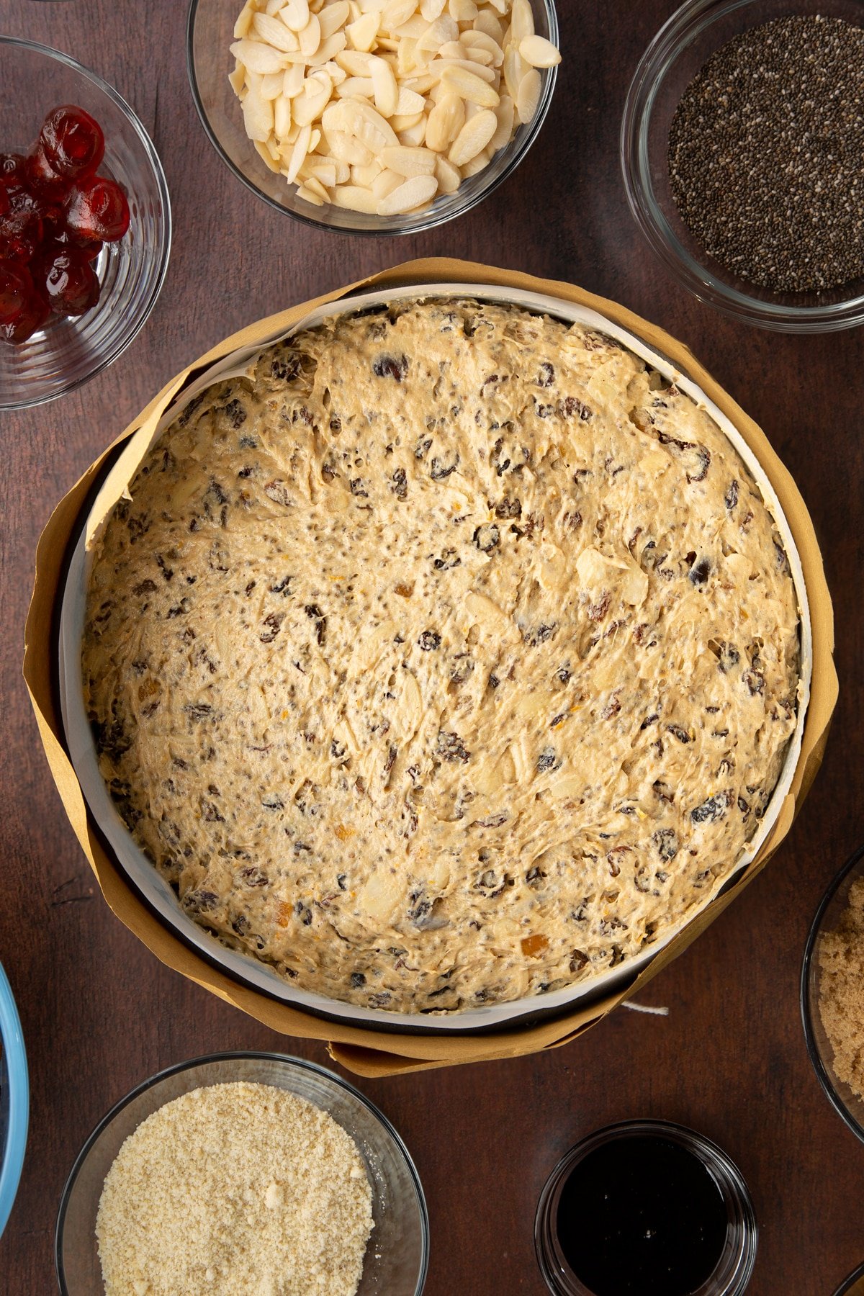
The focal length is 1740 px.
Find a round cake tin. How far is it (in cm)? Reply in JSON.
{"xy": [162, 889], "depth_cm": 49.2}
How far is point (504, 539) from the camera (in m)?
0.47
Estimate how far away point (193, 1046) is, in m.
0.55
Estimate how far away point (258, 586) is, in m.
0.48
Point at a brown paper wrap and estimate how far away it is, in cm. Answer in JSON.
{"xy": [348, 1036], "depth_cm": 47.8}
